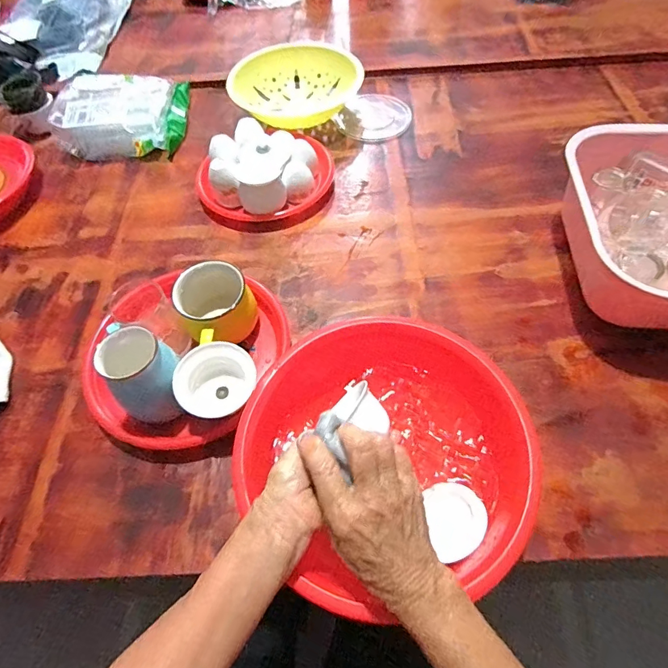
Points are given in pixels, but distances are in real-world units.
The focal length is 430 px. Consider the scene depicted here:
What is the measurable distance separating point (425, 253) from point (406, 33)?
0.657m

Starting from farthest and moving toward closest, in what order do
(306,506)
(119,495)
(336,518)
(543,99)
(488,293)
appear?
(543,99), (488,293), (119,495), (306,506), (336,518)

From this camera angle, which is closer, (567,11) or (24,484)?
(24,484)

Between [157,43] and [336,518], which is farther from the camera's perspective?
[157,43]

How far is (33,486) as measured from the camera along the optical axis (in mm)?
493

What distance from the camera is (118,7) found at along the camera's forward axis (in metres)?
1.064

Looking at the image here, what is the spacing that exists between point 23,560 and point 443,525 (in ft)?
1.442

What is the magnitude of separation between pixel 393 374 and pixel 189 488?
0.264 meters

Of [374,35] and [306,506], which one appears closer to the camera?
[306,506]

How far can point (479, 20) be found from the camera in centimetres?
98.9

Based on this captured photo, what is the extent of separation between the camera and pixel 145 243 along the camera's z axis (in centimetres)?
68.1

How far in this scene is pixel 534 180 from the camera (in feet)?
2.288

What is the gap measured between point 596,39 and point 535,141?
364mm

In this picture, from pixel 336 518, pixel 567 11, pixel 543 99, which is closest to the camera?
pixel 336 518

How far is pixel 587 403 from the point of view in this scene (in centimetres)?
50.2

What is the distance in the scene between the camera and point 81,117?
0.766 m

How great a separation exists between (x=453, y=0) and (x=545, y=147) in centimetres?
58.2

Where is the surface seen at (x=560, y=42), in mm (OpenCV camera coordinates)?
(478, -613, 905)

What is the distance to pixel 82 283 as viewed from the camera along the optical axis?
64.7 cm

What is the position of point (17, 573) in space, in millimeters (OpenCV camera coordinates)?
(-331, 251, 450)

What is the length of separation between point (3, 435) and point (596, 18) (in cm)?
133.9

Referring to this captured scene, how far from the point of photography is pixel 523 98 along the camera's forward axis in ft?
2.727

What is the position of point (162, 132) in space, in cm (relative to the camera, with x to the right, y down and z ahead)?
(-31.0, -36.5, 77.6)
